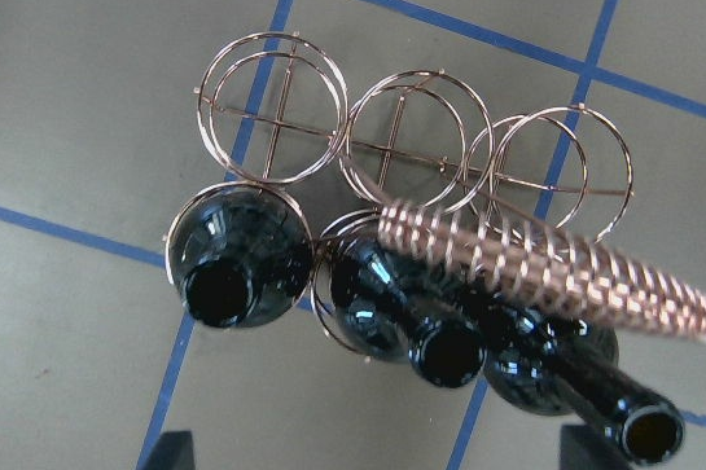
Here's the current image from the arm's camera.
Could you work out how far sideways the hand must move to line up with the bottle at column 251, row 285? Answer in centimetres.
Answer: Left: 4.0 centimeters.
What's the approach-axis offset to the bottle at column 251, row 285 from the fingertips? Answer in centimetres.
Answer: Roughly 6.3 centimeters.
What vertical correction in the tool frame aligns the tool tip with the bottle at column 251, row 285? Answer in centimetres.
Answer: Up: 3.0 centimeters.
